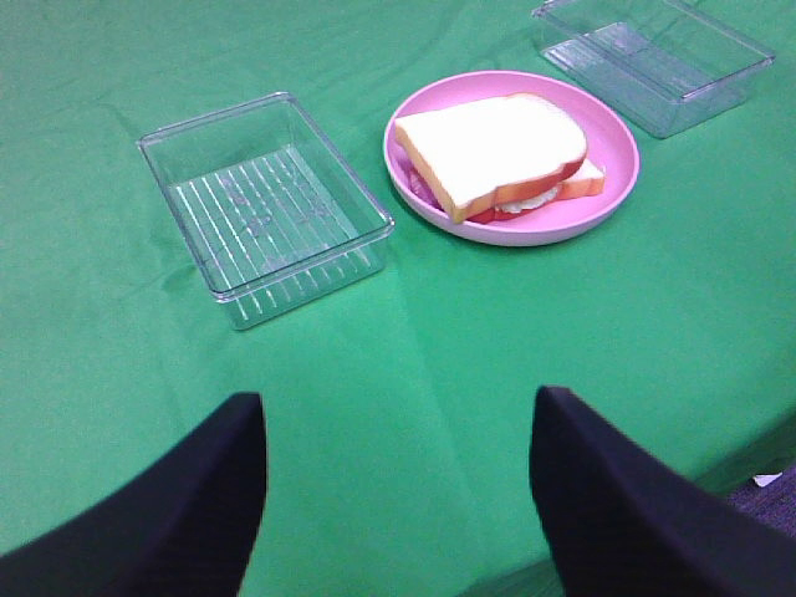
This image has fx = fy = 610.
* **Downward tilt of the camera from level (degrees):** 52 deg
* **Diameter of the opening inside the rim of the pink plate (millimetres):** 191 mm
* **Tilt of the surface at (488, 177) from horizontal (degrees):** 2 deg
